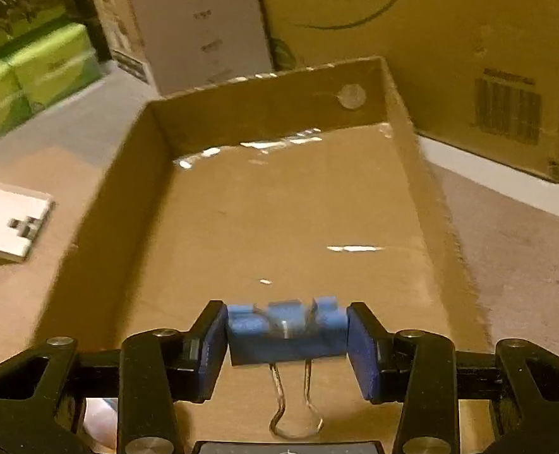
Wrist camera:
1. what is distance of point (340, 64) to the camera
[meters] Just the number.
0.38
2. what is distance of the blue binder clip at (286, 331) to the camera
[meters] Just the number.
0.12
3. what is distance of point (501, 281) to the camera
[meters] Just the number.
0.26
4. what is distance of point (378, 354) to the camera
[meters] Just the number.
0.10
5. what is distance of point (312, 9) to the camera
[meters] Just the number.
0.40
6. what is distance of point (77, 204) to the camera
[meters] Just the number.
0.42
